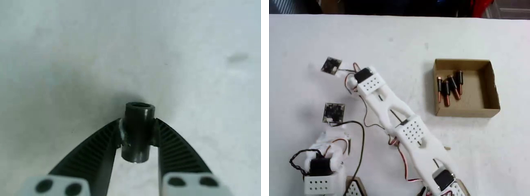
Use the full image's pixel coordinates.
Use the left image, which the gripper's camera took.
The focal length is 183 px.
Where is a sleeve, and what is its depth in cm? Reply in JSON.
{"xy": [138, 135], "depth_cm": 12.4}
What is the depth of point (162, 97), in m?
0.143
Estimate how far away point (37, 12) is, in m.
0.128
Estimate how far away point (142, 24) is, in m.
0.132
